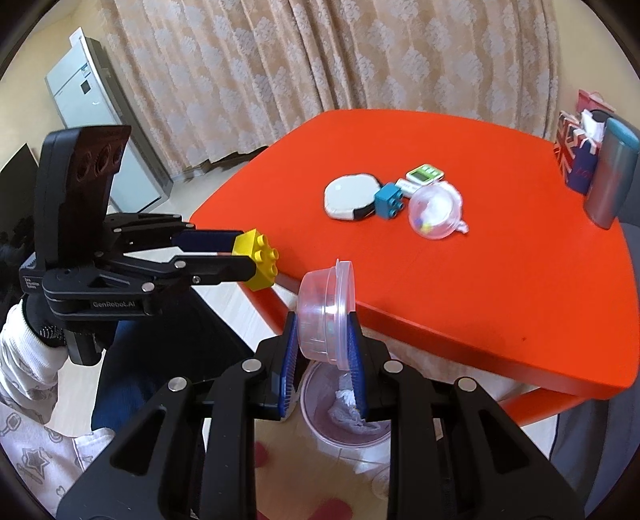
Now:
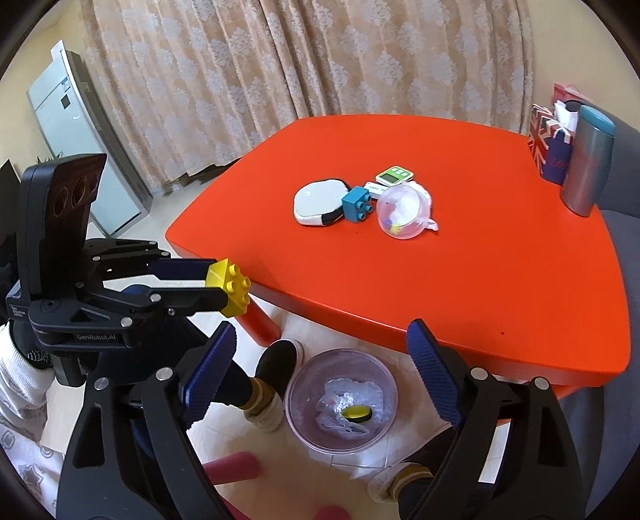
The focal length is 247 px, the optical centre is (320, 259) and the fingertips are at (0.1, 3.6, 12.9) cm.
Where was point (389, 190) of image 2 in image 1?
[421, 189]
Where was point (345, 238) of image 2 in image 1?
[376, 234]
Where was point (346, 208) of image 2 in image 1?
[377, 204]
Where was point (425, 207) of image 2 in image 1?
[456, 208]
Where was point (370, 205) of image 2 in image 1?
[401, 203]
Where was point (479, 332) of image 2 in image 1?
[500, 336]
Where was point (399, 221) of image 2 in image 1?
[430, 220]
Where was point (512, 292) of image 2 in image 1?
[533, 298]
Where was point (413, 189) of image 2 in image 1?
[444, 190]
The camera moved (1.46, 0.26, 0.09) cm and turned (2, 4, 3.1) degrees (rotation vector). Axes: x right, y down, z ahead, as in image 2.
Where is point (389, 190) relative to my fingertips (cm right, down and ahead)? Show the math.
Match in image 1: (421, 189)
Lens distortion: small
With the camera's turn undone = (421, 189) rotated by (-2, -4, -3.1) degrees = (397, 195)
Disparity in x = 397 - 389 = 8 px, too small to triangulate
Depth ≈ 25.5 cm
Right of the camera ≈ 7.6 cm
Down from the camera ≈ -7.5 cm
From the fingertips = (right, down, depth) - fingertips = (7.6, -7.5, 25.5) - (0.1, 3.6, 12.9) = (7.5, -11.1, 12.6) cm
If I closed now, would that point be between the fingertips? no
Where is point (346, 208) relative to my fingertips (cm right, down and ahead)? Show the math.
Match in image 1: (377, 204)
Lens distortion: too large to triangulate
Depth ≈ 28.4 cm
Right of the camera = (x - centre x) × depth / focal length = (346 - 320) × 28.4 / 247 = 3.0 cm
Down from the camera = (y - centre y) × depth / focal length = (208 - 259) × 28.4 / 247 = -5.9 cm
From the fingertips = (right, down, depth) - fingertips = (3.0, -5.9, 28.4) - (0.1, 3.6, 12.9) = (2.9, -9.5, 15.5) cm
If I closed now, would that point be between the fingertips? no
